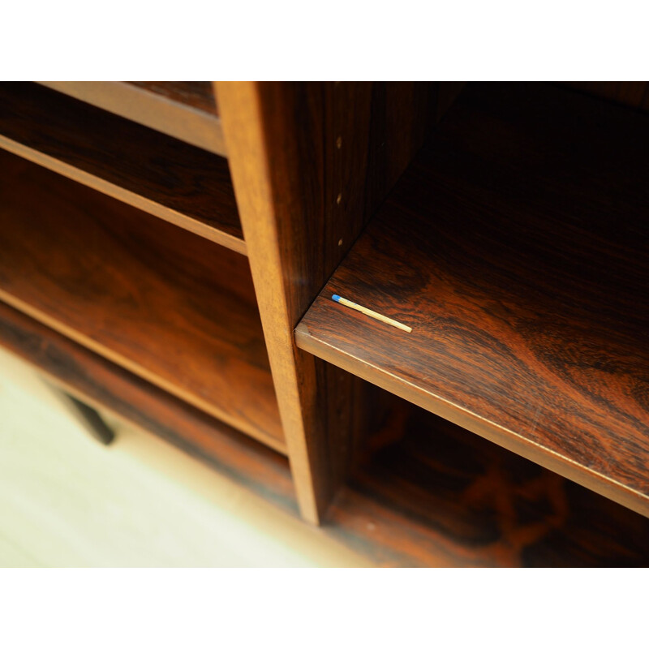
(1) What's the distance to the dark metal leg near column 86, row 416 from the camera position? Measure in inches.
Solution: around 30.7 in
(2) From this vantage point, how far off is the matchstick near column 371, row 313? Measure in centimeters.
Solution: around 44.0 cm
